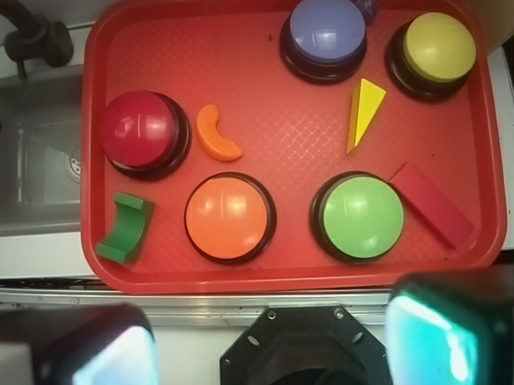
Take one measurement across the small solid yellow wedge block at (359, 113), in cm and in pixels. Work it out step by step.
Actual size: about 5.5 cm
Endpoints: (347, 138), (374, 84)
Size in pixels = sqrt((374 - 347)^2 + (138 - 84)^2) = 60 px
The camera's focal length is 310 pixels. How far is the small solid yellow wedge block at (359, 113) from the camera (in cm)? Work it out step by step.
Depth = focal length * actual size / size in pixels = 310 * 5.5 / 60 = 28.4 cm
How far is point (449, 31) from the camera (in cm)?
27.9
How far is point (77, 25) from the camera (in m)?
0.322
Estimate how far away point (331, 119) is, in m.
0.310
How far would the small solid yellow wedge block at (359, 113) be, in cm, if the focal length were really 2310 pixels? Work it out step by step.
Depth = focal length * actual size / size in pixels = 2310 * 5.5 / 60 = 211.8 cm
